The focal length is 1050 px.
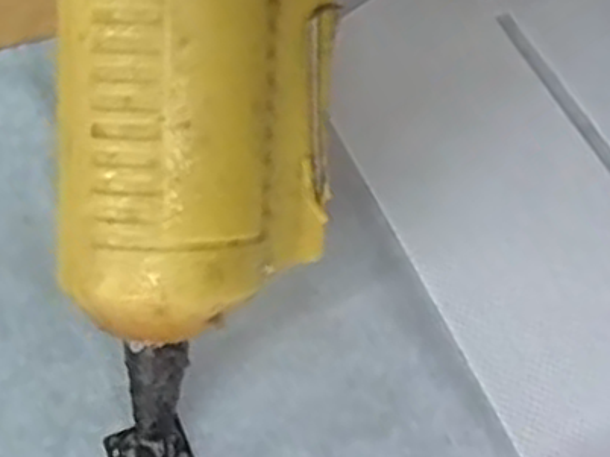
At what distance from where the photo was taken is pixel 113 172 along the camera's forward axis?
18.0 centimetres

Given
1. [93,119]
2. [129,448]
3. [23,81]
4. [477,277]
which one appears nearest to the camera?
[93,119]

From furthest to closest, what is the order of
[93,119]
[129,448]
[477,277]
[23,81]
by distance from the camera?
[23,81], [477,277], [129,448], [93,119]

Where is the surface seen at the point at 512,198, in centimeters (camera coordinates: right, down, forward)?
(4.7, -0.7, 24.3)

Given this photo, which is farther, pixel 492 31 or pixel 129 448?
pixel 492 31

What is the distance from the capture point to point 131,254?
181mm

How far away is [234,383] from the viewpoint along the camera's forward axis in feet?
0.711

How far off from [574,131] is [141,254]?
0.120m

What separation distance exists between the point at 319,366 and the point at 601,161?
3.30 inches

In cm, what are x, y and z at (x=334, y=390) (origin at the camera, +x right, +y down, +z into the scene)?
(0.6, 3.4, 21.6)

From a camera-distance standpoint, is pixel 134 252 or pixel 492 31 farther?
pixel 492 31

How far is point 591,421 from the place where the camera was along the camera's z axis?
21.2 cm

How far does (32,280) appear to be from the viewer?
0.233 meters

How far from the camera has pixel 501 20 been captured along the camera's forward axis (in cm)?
27.7

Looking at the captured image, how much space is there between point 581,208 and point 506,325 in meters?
0.036

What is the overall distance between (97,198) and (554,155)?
0.116 meters

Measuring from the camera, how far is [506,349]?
221 millimetres

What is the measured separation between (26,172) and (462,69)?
11.0 cm

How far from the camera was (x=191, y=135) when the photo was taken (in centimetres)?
17.8

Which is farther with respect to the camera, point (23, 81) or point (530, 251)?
point (23, 81)

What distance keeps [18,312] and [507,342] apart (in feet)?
0.347

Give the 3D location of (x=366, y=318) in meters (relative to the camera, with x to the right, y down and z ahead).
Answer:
(0.013, 0.019, 0.225)

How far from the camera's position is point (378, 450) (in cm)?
20.8
